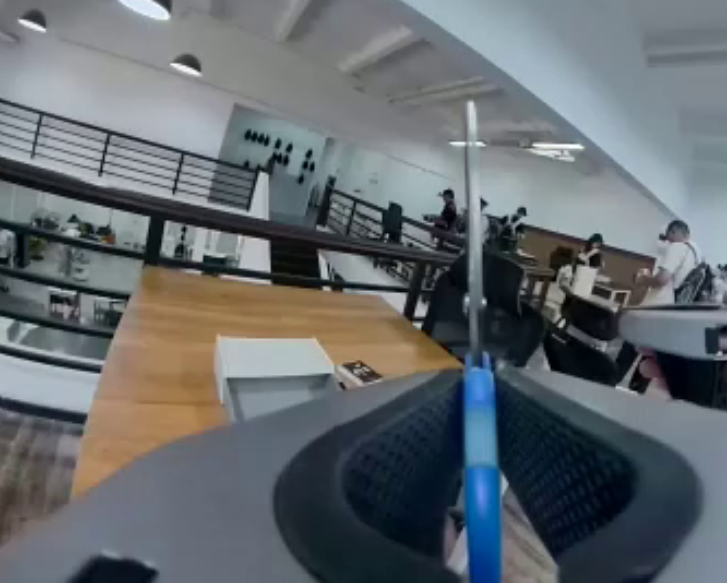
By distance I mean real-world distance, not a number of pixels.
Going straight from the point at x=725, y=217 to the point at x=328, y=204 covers 7.36 m.
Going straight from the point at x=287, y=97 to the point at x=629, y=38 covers 5.61 m.
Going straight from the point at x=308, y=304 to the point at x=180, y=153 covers 5.56 m.
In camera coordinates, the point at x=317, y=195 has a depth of 7.08 m.
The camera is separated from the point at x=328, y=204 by 6.80 m.
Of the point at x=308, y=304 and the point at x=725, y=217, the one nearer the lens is the point at x=308, y=304.
